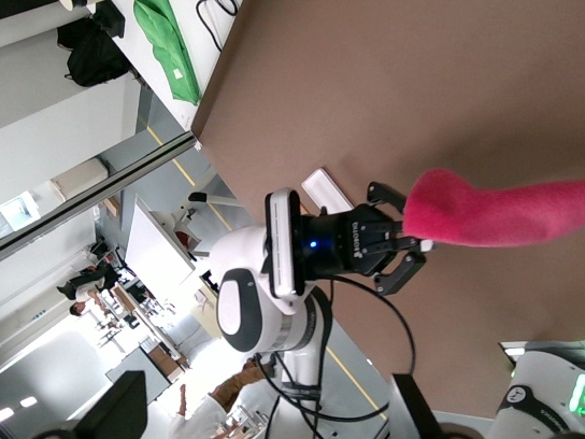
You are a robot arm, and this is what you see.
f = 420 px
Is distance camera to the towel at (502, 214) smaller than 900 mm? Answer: Yes.
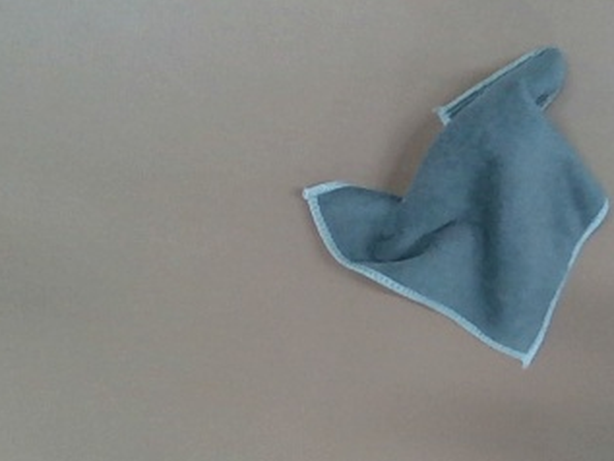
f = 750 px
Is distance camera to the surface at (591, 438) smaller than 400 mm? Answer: No.
